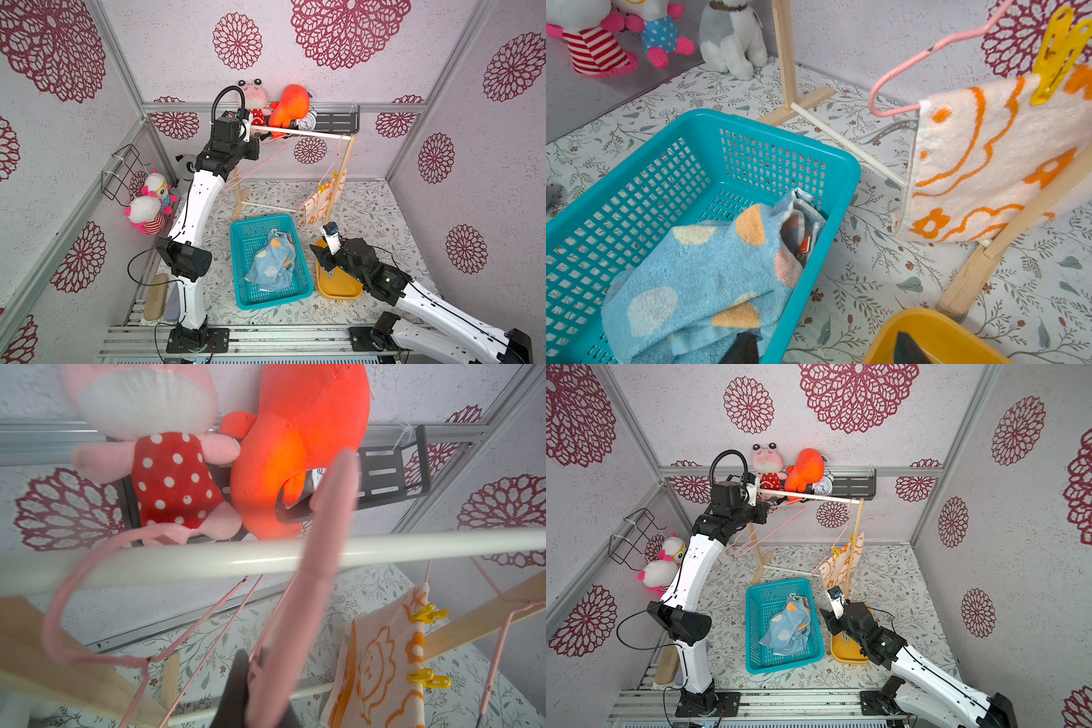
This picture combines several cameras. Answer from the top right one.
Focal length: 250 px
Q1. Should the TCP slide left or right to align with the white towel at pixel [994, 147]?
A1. right

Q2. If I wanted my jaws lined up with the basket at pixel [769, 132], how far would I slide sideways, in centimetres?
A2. 7.6cm to the left

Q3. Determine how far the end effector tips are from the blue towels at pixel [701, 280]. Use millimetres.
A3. around 201mm

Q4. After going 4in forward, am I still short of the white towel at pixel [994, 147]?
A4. yep

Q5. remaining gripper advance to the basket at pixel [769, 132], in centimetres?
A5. around 27.6cm

